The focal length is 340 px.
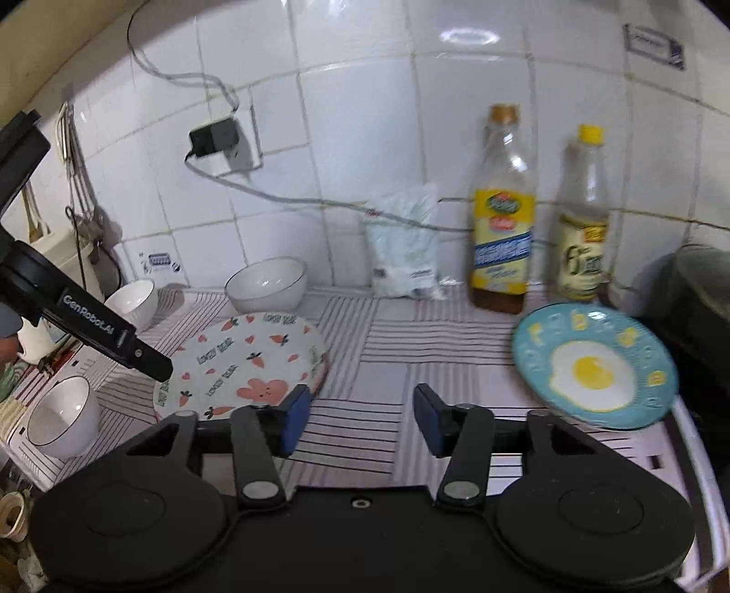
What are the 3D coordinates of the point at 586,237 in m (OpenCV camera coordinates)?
(0.260, -0.090, 0.321)

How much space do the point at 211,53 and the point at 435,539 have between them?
557mm

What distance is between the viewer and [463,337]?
1.259 feet

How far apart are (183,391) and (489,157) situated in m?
0.44

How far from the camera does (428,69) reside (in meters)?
0.33

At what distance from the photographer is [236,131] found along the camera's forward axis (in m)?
0.40

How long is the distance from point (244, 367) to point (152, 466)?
12.38 inches

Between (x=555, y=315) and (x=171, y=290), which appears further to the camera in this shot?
(x=171, y=290)

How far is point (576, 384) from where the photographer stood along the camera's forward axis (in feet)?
0.94

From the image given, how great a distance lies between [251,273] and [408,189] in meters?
0.26

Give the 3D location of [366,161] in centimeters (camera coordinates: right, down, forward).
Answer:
(0.7, -20.3, 41.4)

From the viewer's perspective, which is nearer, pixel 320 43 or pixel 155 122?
pixel 320 43

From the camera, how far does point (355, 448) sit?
0.28 metres

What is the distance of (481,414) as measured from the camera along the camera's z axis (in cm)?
9.0

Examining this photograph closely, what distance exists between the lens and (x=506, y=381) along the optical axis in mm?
318

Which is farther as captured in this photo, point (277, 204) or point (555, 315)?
point (277, 204)

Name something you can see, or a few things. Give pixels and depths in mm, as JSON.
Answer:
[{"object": "white bag", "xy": [406, 251], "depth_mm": 419}, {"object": "wall socket", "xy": [247, 149], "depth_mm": 422}, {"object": "blue fried-egg plate", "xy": [593, 365], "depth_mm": 302}]

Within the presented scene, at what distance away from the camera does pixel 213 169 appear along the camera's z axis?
449mm
